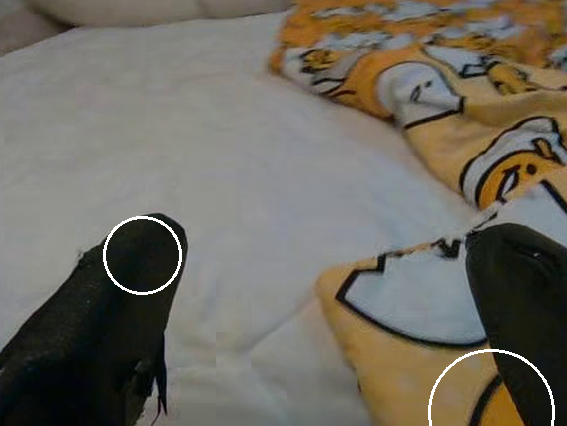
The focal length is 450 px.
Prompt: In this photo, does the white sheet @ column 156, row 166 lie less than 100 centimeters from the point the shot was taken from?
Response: yep

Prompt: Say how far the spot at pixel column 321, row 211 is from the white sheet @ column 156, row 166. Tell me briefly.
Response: Estimated: 22.4 centimeters.

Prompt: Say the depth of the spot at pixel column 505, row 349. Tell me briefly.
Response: Close to 8.5 centimeters.

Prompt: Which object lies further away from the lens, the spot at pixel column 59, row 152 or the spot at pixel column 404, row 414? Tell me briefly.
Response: The spot at pixel column 59, row 152 is deeper.

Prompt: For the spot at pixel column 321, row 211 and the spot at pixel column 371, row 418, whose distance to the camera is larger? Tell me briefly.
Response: The spot at pixel column 321, row 211, it's more distant.

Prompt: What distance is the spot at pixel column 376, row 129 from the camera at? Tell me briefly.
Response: Its depth is about 56.0 centimeters.

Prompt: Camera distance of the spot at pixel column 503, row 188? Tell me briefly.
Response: Roughly 37.7 centimeters from the viewpoint.

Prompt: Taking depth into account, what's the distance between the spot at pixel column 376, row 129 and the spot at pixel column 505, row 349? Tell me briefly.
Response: About 49.8 centimeters.

